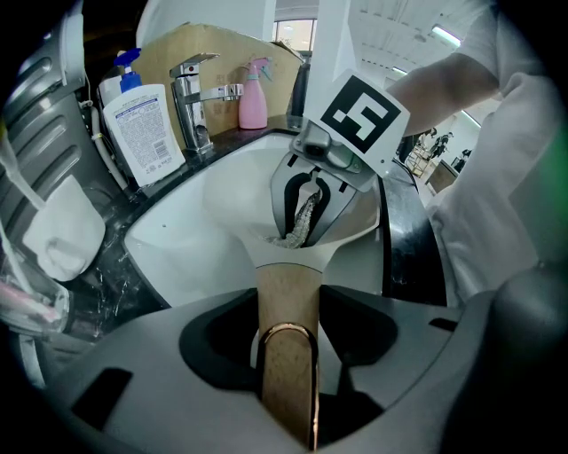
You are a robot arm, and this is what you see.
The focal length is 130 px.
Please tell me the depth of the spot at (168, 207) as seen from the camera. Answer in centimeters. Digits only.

17.7

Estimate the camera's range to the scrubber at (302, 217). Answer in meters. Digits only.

0.165

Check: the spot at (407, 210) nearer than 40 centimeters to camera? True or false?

true

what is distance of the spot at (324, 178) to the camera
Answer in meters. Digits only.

0.146

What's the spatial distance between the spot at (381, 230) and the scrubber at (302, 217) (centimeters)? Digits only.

12.4

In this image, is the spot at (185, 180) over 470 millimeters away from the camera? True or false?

false

